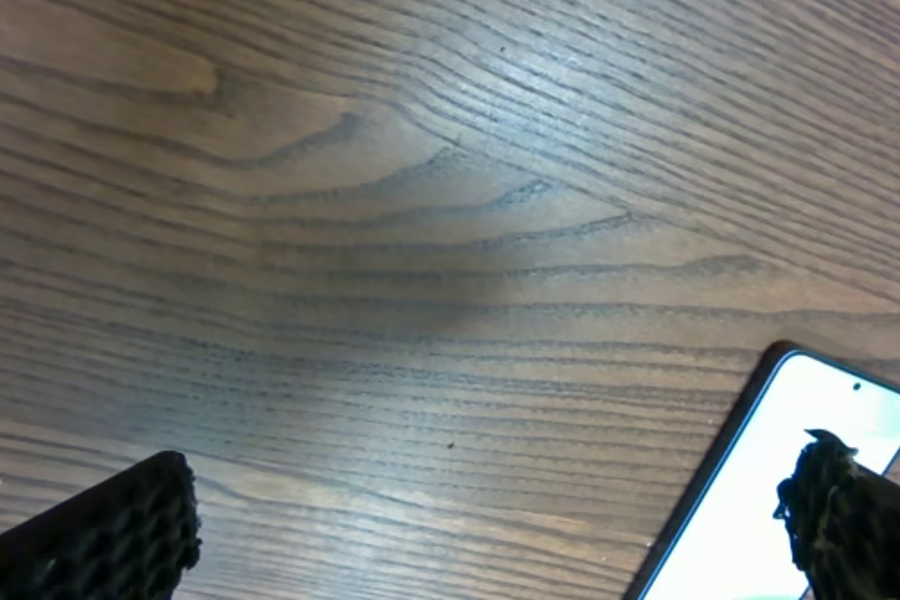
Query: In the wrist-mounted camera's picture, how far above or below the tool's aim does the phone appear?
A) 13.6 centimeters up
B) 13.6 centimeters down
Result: B
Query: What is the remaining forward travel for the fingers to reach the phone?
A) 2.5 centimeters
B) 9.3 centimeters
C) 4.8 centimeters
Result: B
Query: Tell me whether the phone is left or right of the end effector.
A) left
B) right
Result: B
